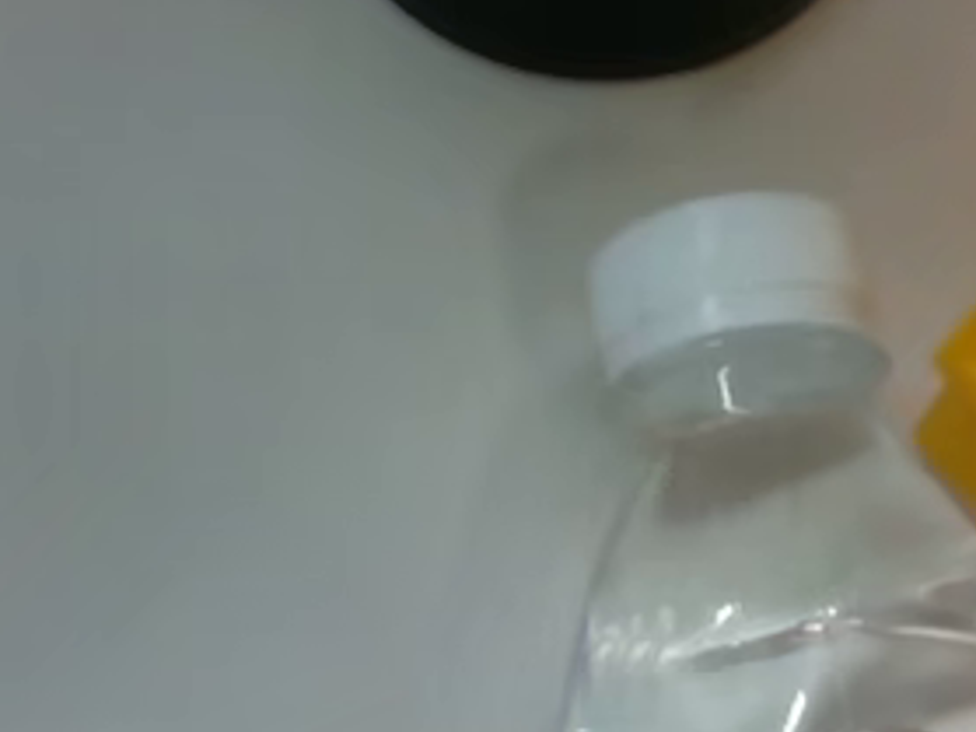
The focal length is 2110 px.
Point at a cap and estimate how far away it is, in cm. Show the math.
Position in the image: (722, 264)
Edge pixels: (594, 300), (852, 252)
Size in the image = sqrt((852 - 594)^2 + (300 - 252)^2) = 262 px
Physical size: about 3.0 cm
Depth = focal length * physical size / size in the image = 2110 * 3.0 / 262 = 24.2 cm
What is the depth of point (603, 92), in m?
0.295
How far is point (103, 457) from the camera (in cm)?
27.2
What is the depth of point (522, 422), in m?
0.277
